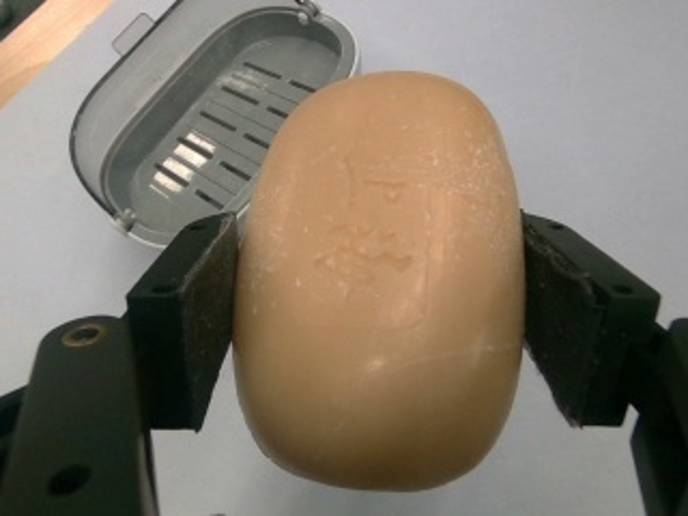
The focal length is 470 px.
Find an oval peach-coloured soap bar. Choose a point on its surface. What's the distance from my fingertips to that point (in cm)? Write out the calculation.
Where the fingertips would meet: pixel (362, 238), depth: about 10.8 cm
Oval peach-coloured soap bar: pixel (377, 306), depth: about 8.0 cm
Forward = object depth - fingertip depth = 8.0 - 10.8 = -2.8 cm
Right of the fingertips: about 0.1 cm
Down from the fingertips: about 1.3 cm
Total distance = sqrt(forward^2 + right^2 + down^2) = sqrt((-2.8)^2 + 0.1^2 + 1.3^2) = 3.1 cm
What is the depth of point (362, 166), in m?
0.091
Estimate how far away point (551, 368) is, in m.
0.087
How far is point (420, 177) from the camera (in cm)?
8.8
